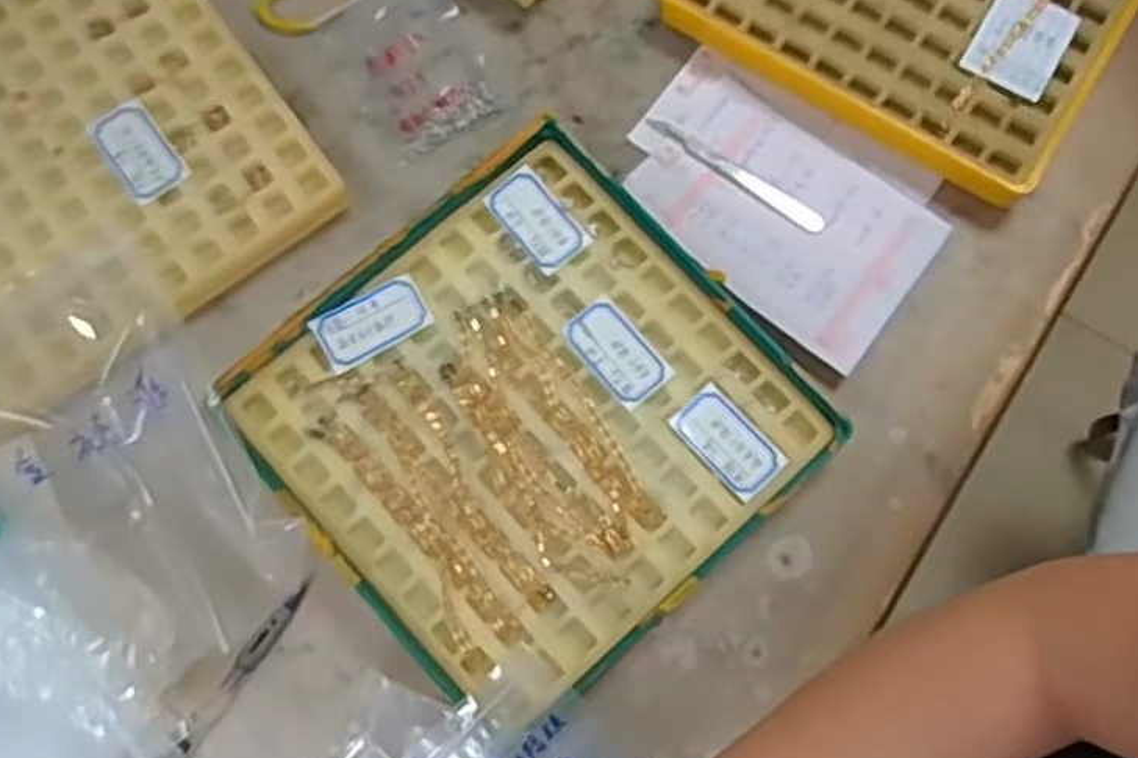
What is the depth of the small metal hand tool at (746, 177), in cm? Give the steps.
Edge pixels: (645, 119), (824, 230)
Actual span parallel to the image plane ≈ 13.6 cm
Apparent span = √((824 - 645)² + (230 - 119)²) = 211 px
Focal length ≈ 1010 px
Distance from the camera = focal length × actual span / apparent span = 1010 × 13.6 / 211 = 65.1 cm
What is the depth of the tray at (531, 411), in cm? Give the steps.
Edge pixels: (348, 582), (703, 267)
Actual span parallel to the image plane ≈ 28.1 cm
Apparent span = √((703 - 348)² + (582 - 267)²) = 475 px
Distance from the camera = focal length × actual span / apparent span = 1010 × 28.1 / 475 = 59.7 cm
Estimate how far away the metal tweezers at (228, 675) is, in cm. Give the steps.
Edge pixels: (309, 575), (176, 747)
Actual span parallel to the image plane ≈ 12.3 cm
Apparent span = √((309 - 176)² + (747 - 575)²) = 217 px
Distance from the camera = focal length × actual span / apparent span = 1010 × 12.3 / 217 = 57.2 cm
